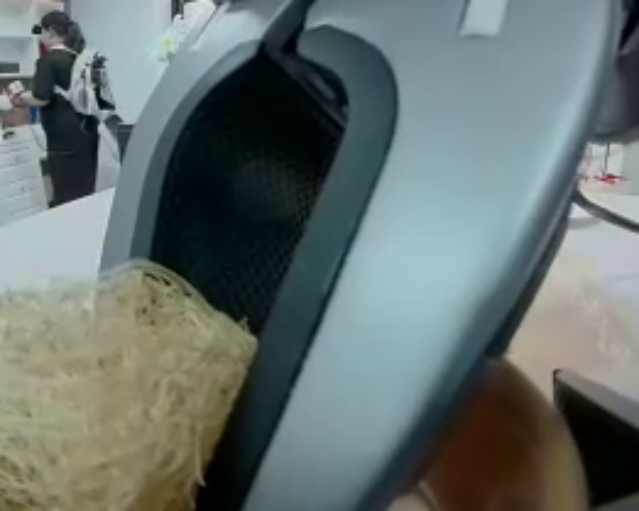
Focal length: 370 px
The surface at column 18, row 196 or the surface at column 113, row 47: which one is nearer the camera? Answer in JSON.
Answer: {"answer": "surface at column 18, row 196"}
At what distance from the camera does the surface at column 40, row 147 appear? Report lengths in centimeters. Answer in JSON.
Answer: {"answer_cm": 246}
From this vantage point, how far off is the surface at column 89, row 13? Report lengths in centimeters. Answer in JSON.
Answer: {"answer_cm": 274}
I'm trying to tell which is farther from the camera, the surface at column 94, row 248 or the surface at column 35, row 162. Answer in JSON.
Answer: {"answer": "surface at column 35, row 162"}
